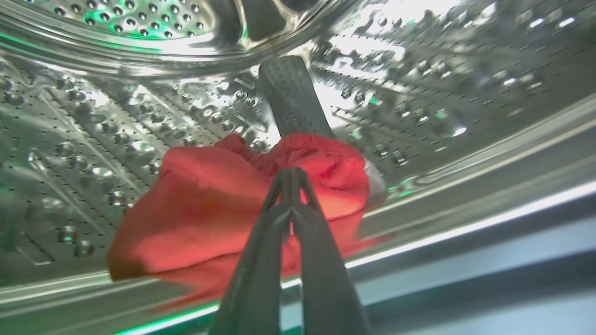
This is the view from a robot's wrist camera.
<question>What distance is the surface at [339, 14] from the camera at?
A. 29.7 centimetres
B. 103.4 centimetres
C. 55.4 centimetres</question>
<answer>A</answer>
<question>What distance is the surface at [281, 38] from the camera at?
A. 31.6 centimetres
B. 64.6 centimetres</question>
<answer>A</answer>
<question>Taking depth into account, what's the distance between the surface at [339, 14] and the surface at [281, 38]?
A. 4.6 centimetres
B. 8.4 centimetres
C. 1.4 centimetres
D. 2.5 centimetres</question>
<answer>B</answer>
